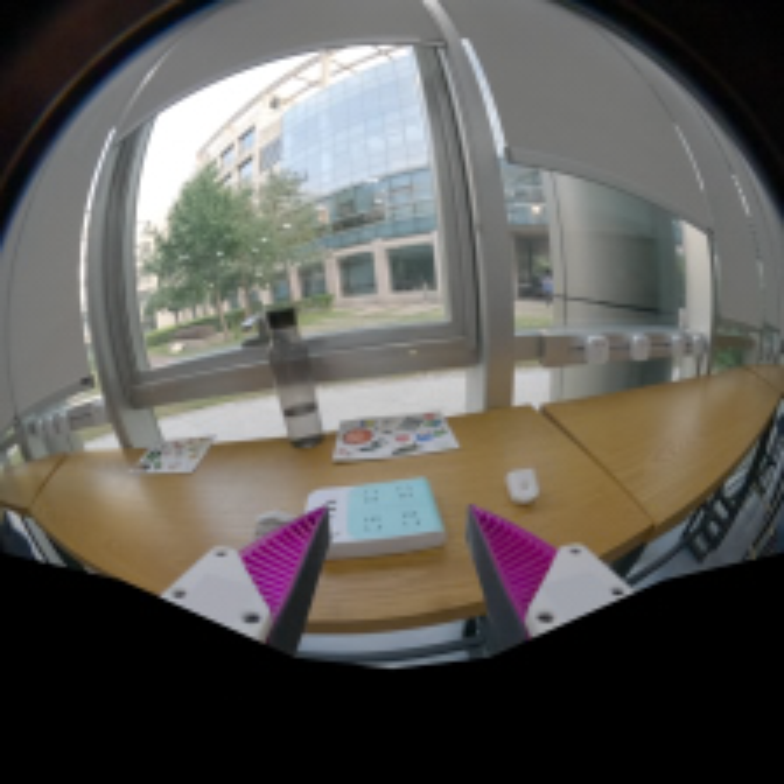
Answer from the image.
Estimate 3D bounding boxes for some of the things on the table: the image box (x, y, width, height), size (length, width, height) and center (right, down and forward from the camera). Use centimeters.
- white and blue power strip: [304, 476, 140, 84]; [15.6, 9.2, 3.2]; [-2.6, 15.4, 33.7] cm

